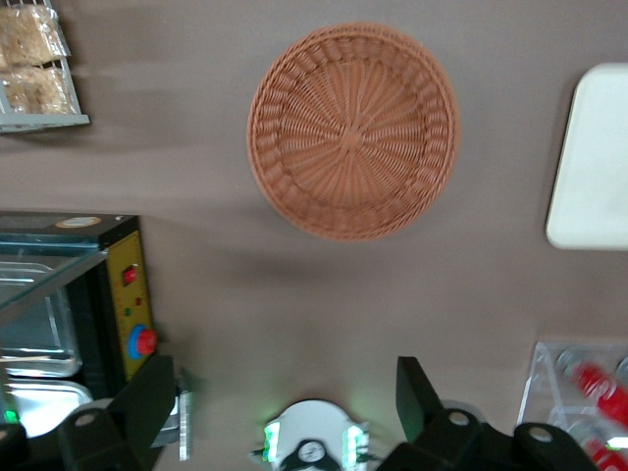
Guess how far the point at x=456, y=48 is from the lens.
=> Roughly 53 cm
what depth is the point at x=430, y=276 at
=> Roughly 65 cm
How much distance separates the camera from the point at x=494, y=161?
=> Roughly 58 cm
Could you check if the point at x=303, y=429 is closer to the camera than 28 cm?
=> No
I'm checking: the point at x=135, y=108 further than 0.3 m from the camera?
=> Yes
